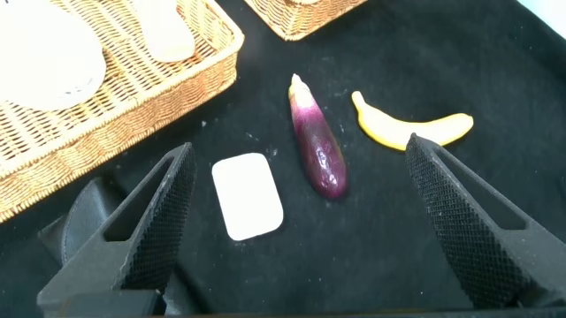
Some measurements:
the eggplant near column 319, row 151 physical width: 4.1 cm.
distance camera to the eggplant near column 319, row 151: 31.8 cm.
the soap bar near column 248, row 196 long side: 8.7 cm.
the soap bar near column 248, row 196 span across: 6.1 cm.
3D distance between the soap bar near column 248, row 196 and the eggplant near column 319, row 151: 9.3 cm.
